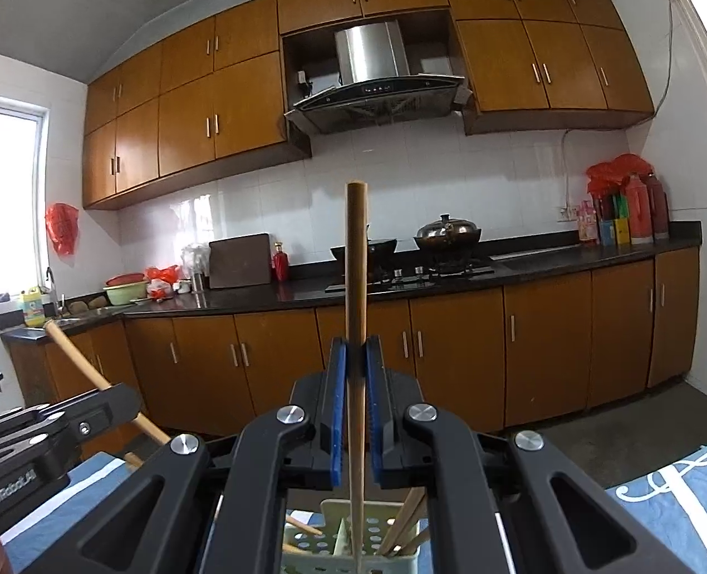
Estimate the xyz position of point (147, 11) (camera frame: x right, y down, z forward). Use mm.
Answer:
(-1390, -1788, 1402)

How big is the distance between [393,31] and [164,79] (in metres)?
1.376

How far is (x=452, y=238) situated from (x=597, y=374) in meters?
0.940

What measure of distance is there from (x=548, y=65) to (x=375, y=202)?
121.1cm

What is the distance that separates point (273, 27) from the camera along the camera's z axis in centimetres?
141.6

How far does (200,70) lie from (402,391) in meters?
2.088

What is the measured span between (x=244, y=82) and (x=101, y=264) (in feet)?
5.414

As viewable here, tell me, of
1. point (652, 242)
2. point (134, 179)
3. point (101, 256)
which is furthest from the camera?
point (101, 256)

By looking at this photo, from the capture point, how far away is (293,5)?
1376 mm

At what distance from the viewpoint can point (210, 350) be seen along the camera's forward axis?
1.515 m

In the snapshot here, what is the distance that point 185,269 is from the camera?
1.963 metres

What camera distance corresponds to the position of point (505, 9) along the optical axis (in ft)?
3.960

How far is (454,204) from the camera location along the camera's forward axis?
1777 mm

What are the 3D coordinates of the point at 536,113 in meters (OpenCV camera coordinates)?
(0.898, -0.829, 1.348)

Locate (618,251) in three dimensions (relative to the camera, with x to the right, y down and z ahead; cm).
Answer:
(124.4, -14.1, 125.4)

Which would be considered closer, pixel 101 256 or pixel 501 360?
pixel 501 360

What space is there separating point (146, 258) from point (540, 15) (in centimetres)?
297.5

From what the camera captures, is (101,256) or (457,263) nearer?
(457,263)

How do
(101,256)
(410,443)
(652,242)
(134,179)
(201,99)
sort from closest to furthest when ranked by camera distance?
1. (410,443)
2. (652,242)
3. (201,99)
4. (134,179)
5. (101,256)

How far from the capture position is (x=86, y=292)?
184.1 cm

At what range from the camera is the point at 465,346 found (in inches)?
52.01

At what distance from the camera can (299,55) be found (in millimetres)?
1649

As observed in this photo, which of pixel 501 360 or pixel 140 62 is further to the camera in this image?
pixel 140 62
